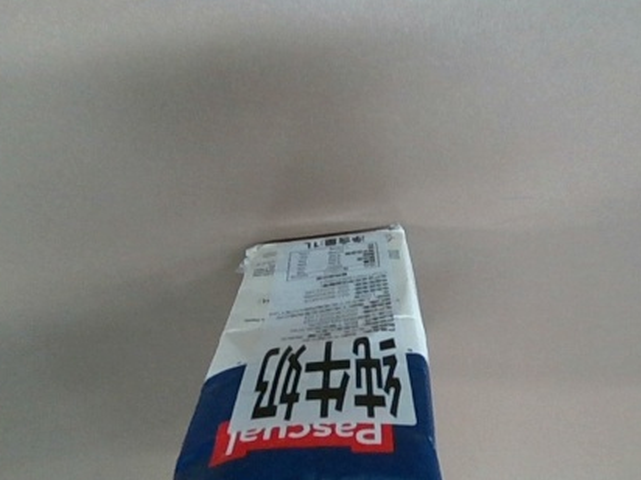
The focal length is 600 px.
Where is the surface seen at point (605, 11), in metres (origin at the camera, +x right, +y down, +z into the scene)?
(0.118, -0.094, 0.244)

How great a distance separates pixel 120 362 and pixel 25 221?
0.08 m

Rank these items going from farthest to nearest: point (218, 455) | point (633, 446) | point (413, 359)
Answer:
point (633, 446)
point (413, 359)
point (218, 455)

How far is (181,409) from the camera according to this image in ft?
1.06

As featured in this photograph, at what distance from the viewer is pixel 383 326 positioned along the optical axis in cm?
18.8

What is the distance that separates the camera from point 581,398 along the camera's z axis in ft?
1.02

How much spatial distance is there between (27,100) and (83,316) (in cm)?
10.3

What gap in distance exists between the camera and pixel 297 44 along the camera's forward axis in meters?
0.26

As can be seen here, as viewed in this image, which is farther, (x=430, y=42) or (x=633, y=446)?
(x=633, y=446)

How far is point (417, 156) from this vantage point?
0.881 feet

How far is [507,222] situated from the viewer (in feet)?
0.91

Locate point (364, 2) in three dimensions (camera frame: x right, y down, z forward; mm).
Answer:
(18, -95, 248)

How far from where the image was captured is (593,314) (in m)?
0.29

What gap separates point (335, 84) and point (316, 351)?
129mm

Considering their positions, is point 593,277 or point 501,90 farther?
point 593,277

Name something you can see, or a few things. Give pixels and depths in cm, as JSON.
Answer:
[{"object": "milk", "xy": [321, 375], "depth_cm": 16.3}]

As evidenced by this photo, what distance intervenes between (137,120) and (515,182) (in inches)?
6.62

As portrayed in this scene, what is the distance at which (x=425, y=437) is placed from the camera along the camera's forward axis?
0.13 meters
